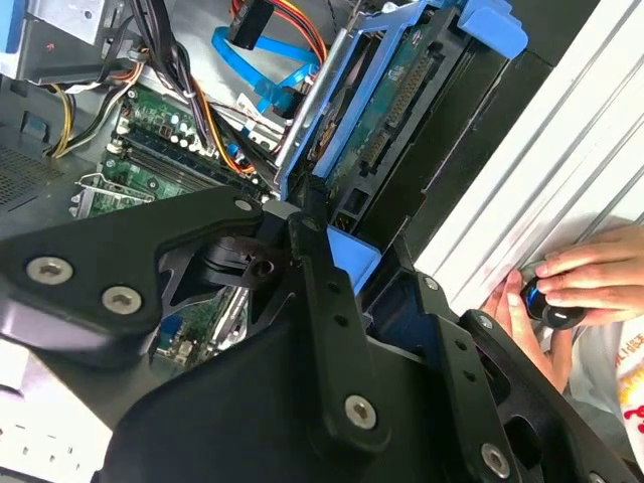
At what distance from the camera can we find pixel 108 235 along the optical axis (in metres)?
0.076

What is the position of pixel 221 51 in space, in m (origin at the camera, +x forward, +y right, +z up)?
(0.211, -0.052, 0.100)

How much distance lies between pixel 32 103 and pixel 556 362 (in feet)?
1.996

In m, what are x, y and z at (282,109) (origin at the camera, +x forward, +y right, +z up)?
(0.183, -0.017, 0.060)

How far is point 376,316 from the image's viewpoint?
0.429ft

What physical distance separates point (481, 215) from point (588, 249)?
10.6 centimetres

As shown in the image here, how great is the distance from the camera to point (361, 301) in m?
0.137

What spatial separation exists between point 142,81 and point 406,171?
0.324 m

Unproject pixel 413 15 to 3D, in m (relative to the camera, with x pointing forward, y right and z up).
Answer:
(0.127, 0.030, 0.072)

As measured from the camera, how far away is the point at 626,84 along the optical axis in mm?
366

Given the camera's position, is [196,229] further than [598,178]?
No

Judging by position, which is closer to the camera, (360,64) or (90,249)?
(90,249)

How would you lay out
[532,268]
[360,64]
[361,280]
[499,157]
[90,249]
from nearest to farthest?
[90,249] → [361,280] → [360,64] → [499,157] → [532,268]

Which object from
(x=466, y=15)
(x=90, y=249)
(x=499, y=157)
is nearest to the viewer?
(x=90, y=249)

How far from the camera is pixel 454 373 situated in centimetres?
8.1

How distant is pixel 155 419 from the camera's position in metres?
0.055

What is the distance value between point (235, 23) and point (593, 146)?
0.373 metres

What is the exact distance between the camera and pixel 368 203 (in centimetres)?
12.8

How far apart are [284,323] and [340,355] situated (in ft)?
0.057

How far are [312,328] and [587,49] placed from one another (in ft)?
1.359

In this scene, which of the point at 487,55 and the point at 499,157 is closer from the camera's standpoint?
the point at 487,55

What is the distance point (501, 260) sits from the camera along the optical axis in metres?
0.445

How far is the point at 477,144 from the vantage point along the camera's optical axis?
0.217m
